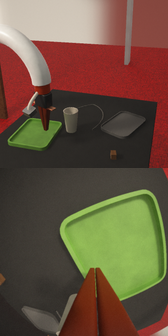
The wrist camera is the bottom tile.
**Question:** Is the block at pixel (0,279) left or right of the robot hand? Tell me briefly.
**Answer:** Going by the photo, left.

**Question:** 0.6 inches forward along the gripper axis — would that still leave it short of the block at pixel (0,279)? (Y/N)
**Answer:** Y

